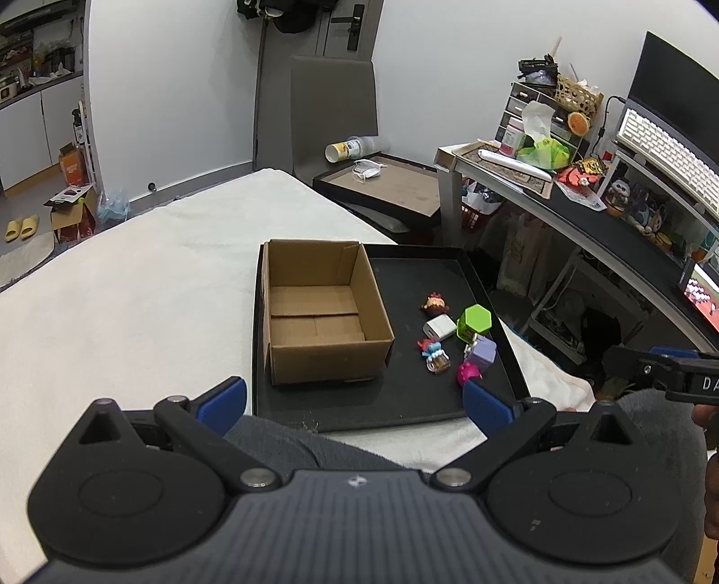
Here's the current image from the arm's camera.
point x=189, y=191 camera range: 162.0 cm.
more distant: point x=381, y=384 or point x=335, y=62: Point x=335, y=62.
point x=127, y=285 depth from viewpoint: 52.3 cm.
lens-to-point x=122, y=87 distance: 100.4 cm.
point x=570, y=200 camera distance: 55.6 cm.
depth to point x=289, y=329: 50.5 cm.
